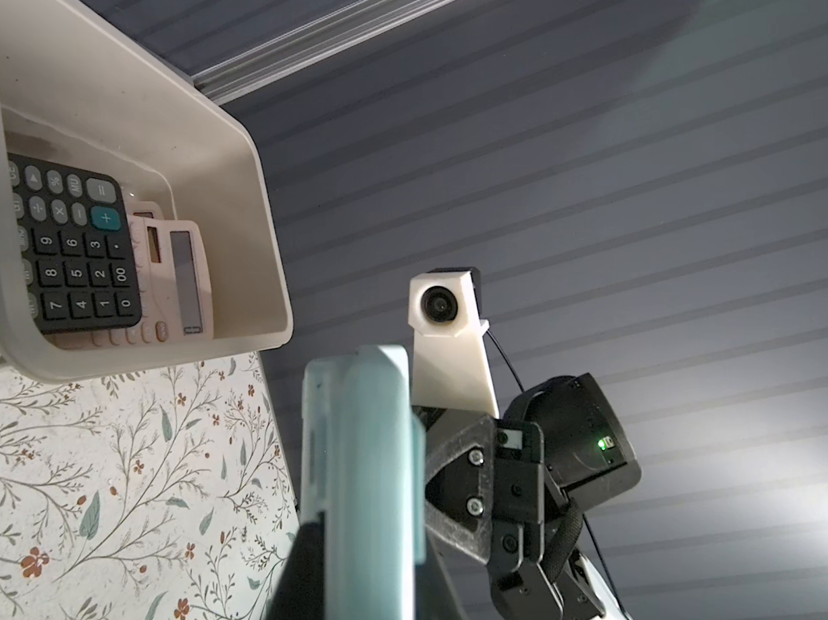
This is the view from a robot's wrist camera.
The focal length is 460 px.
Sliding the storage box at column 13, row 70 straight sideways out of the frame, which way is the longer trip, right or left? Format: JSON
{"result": "right"}
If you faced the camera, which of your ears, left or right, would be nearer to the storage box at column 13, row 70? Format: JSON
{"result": "right"}
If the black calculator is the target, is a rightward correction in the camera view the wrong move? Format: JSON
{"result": "yes"}
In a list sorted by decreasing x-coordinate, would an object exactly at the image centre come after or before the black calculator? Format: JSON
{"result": "before"}
